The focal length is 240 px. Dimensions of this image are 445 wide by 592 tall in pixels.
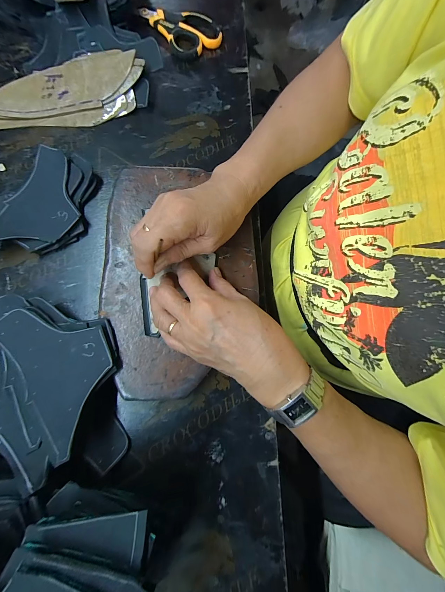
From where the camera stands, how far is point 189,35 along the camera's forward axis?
35.2cm

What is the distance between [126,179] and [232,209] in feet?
0.524

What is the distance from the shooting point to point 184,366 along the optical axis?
0.260 meters

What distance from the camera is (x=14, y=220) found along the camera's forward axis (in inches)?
10.96

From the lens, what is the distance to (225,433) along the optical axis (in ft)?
0.891

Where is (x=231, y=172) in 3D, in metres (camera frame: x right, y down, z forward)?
(0.009, -0.125, 0.242)

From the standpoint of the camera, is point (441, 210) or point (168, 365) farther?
point (168, 365)

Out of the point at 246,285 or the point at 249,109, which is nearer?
the point at 246,285

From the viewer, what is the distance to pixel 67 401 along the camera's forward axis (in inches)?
9.01

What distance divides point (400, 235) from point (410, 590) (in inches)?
22.22

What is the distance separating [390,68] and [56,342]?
399 millimetres

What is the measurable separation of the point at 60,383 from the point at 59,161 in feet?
0.858

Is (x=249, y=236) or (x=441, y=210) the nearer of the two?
(x=441, y=210)

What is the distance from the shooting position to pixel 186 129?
1.102 ft

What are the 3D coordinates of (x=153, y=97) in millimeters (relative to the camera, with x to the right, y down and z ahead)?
(-100, -287, 339)

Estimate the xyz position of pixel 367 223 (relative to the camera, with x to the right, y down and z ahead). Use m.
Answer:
(0.114, -0.058, 0.193)

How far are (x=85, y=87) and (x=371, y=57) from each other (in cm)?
34.5

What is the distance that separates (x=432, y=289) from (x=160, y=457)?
0.922 ft

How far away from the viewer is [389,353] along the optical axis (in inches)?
7.09

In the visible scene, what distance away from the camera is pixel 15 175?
1.010 feet

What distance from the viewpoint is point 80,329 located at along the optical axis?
25.3 cm

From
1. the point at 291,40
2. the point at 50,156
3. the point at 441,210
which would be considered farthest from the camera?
the point at 291,40

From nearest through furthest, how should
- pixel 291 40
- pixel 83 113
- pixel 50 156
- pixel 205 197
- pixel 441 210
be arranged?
pixel 441 210 → pixel 205 197 → pixel 50 156 → pixel 83 113 → pixel 291 40
